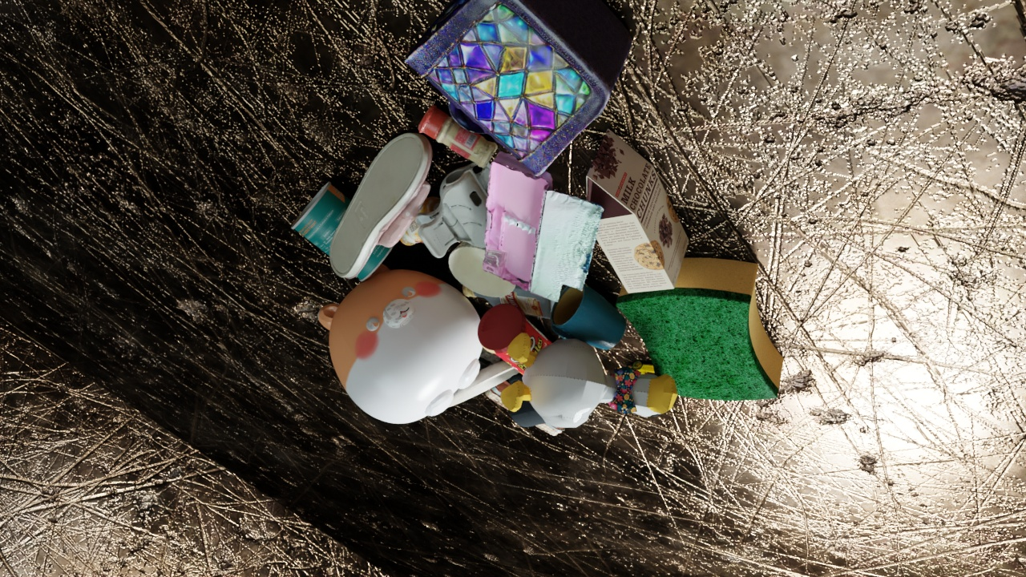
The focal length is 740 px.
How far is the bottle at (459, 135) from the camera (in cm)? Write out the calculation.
Opposite edges: (422, 116), (492, 158)
Physical span: about 11.2 cm
Span in pixels = sqrt((492 - 422)^2 + (158 - 116)^2) = 82 px
Distance from the camera = focal length * physical span / span in pixels = 740 * 11.2 / 82 = 101.1 cm
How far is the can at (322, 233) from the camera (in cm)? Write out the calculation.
Opposite edges: (307, 204), (380, 264)
Physical span: about 15.9 cm
Span in pixels = sqrt((380 - 307)^2 + (264 - 204)^2) = 94 px
Distance from the camera = focal length * physical span / span in pixels = 740 * 15.9 / 94 = 125.2 cm
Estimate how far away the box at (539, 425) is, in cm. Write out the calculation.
Opposite edges: (498, 384), (556, 436)
Physical span: about 16.1 cm
Span in pixels = sqrt((556 - 498)^2 + (436 - 384)^2) = 78 px
Distance from the camera = focal length * physical span / span in pixels = 740 * 16.1 / 78 = 152.7 cm
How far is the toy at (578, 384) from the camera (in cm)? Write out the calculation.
Opposite edges: (503, 403), (673, 379)
Physical span: about 27.4 cm
Span in pixels = sqrt((673 - 503)^2 + (403 - 379)^2) = 172 px
Distance from the camera = focal length * physical span / span in pixels = 740 * 27.4 / 172 = 117.9 cm
